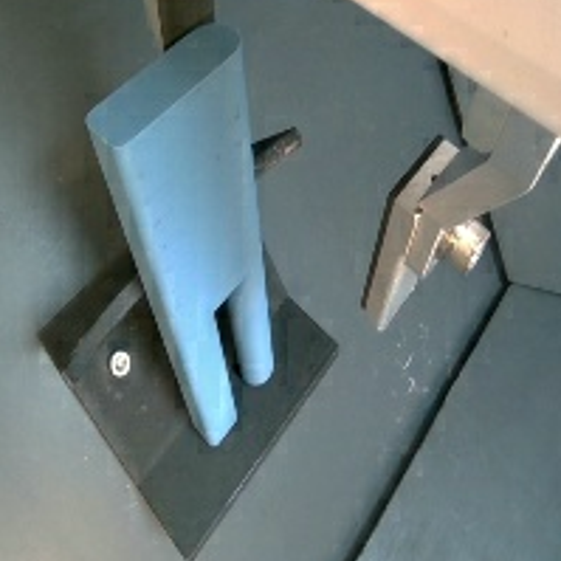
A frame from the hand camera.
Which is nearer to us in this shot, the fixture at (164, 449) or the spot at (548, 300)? the fixture at (164, 449)
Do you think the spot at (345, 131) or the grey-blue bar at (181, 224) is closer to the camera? the grey-blue bar at (181, 224)
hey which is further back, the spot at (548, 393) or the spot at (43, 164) the spot at (548, 393)
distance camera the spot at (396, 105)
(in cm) about 33.6 centimeters
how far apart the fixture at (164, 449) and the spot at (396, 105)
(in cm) about 24.7 centimeters
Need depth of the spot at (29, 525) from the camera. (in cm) about 20.1 centimeters
